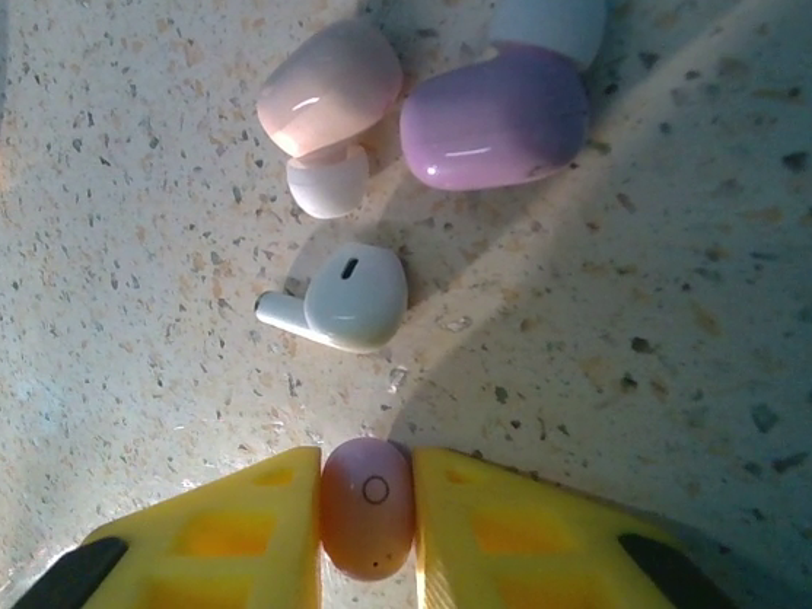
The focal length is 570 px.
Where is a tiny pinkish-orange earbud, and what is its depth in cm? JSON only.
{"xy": [366, 516], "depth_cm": 8.6}
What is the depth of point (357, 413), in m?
0.100
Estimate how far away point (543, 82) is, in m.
0.057
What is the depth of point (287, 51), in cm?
9.0
